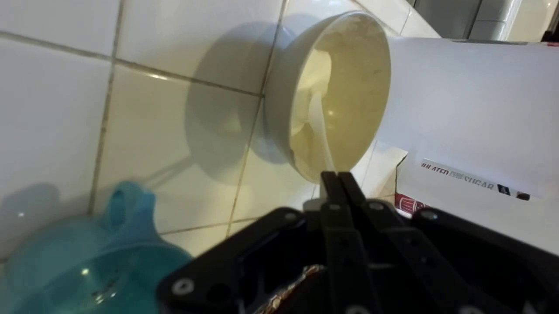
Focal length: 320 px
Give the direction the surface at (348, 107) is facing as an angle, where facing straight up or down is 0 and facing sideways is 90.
approx. 64°
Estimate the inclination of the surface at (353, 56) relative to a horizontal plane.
approx. 66°
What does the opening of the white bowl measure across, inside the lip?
approx. 112 millimeters
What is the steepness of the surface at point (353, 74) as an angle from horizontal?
approx. 65°
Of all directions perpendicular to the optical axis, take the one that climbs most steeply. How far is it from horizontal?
approx. 51°
